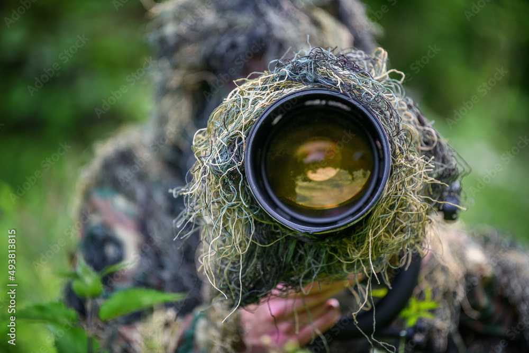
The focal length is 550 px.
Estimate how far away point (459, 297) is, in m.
0.804
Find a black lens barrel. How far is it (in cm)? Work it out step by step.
Position in the image: (300, 120)
Edges: (304, 89), (326, 232)
Apparent span = √((326 - 304)² + (232 - 89)²) = 145 px
True span ≈ 13.0 cm
Depth = focal length × true span / apparent span = 550 × 13.0 / 145 = 49.3 cm
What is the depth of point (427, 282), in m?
0.770
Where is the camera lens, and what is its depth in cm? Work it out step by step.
Position in the image: (317, 160)
Edges: (246, 155), (390, 165)
Apparent span = √((390 - 246)² + (165 - 155)²) = 144 px
True span ≈ 13.4 cm
Depth = focal length × true span / apparent span = 550 × 13.4 / 144 = 51.2 cm
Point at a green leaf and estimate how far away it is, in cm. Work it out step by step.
Position in the image: (134, 301)
Edges: (99, 309), (184, 294)
Apparent span = √((184 - 99)² + (309 - 294)²) = 86 px
True span ≈ 9.6 cm
Depth = focal length × true span / apparent span = 550 × 9.6 / 86 = 61.4 cm
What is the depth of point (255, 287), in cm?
54.0
